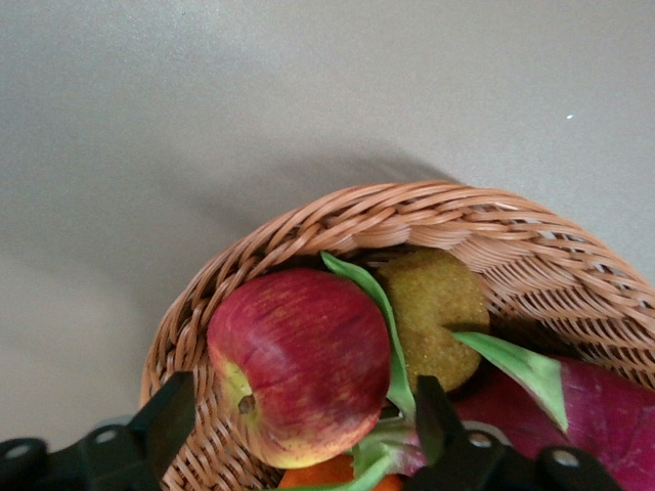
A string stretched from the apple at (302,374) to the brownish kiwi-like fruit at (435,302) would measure 7.1 centimeters.
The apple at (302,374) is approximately 6.5 centimeters in width.
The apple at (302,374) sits 12.9 centimeters from the camera.
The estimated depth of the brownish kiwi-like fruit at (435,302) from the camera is 17.0 centimeters.
